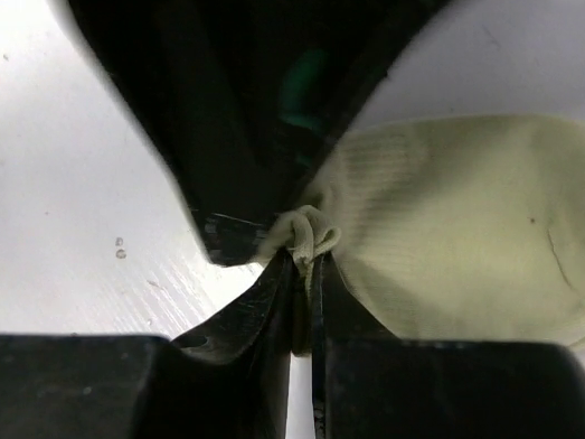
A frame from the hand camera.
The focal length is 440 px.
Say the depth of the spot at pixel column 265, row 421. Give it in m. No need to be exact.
That's 0.07 m.
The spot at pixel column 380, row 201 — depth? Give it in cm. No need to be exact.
15 cm or so.
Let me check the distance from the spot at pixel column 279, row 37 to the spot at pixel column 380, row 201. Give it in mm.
Close to 85 mm.
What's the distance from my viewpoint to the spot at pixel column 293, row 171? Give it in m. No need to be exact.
Somewhere near 0.09 m.
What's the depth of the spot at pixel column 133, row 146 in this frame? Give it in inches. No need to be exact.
Roughly 7 in from the viewpoint.
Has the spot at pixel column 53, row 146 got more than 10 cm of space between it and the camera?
yes
